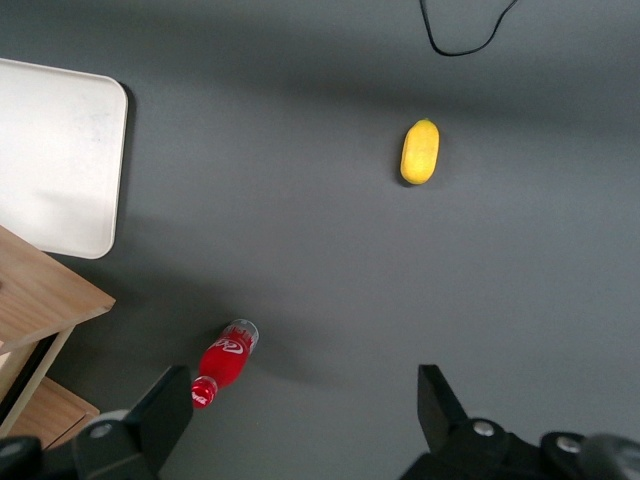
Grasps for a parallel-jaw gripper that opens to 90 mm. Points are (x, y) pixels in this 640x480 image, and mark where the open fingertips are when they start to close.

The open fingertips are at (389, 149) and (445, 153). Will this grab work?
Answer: Yes

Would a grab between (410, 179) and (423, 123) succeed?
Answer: No

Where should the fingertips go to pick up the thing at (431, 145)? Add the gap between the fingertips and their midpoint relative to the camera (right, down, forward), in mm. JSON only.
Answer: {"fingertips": [[394, 149], [439, 156]], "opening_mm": 66, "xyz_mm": [131, -124, 545]}

